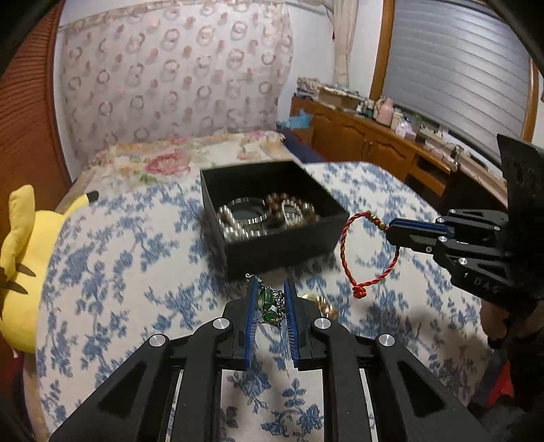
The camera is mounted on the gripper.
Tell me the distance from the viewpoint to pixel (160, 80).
4.3 ft
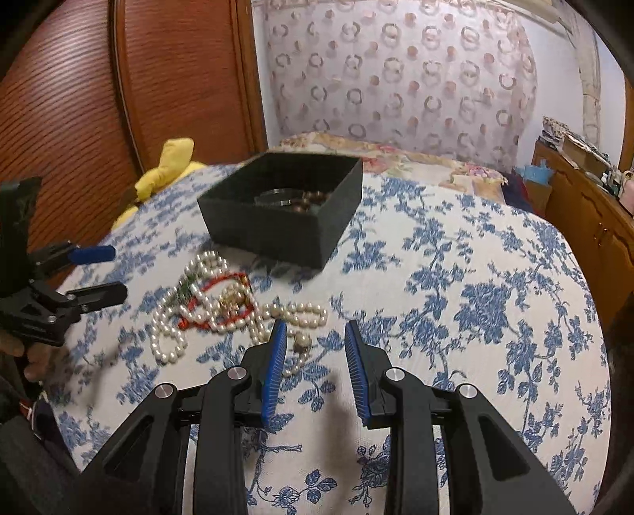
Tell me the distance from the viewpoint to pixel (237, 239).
0.7 ft
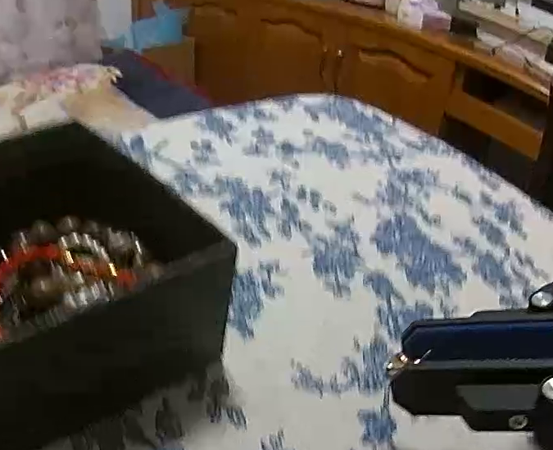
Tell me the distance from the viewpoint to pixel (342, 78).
4.9 ft
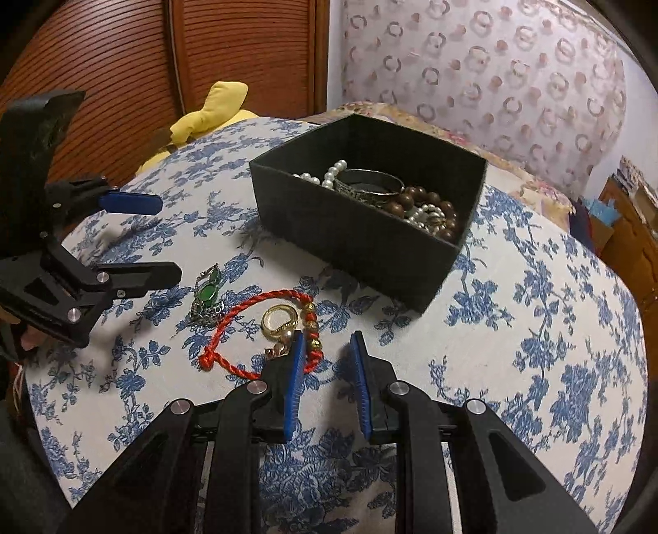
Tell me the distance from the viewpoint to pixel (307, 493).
0.3 ft
